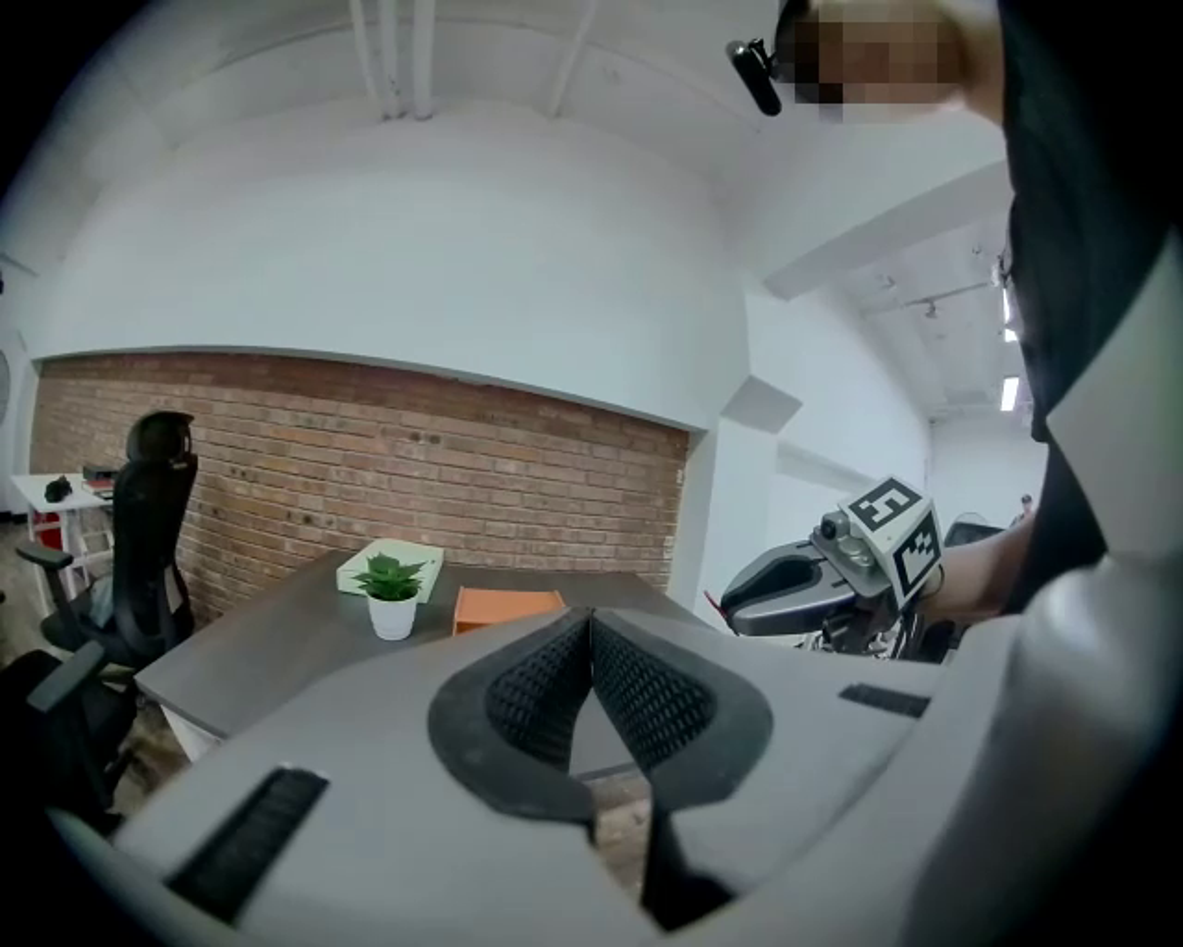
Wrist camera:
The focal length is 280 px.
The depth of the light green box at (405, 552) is 80.6 centimeters.
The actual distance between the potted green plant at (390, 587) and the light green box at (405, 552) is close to 40.6 centimeters.
